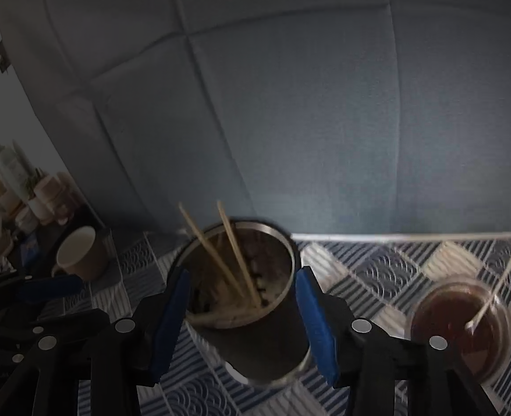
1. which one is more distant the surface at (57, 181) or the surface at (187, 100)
surface at (57, 181)
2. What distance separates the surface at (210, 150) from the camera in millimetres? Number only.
345
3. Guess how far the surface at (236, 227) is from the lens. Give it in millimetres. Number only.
242
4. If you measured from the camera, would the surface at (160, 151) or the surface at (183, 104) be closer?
surface at (183, 104)
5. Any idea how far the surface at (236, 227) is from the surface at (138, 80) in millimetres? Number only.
225
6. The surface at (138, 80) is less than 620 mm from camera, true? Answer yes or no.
Yes
